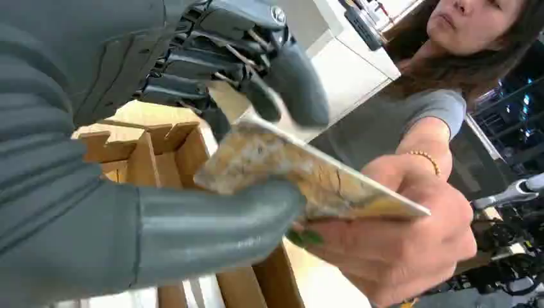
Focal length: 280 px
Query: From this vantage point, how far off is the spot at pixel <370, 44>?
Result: 39.1 centimeters
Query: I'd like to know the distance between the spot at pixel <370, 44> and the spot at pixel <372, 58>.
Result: 3.7 centimeters
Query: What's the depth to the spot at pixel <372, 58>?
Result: 42.4 centimeters
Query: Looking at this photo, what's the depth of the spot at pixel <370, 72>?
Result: 46.1 centimeters
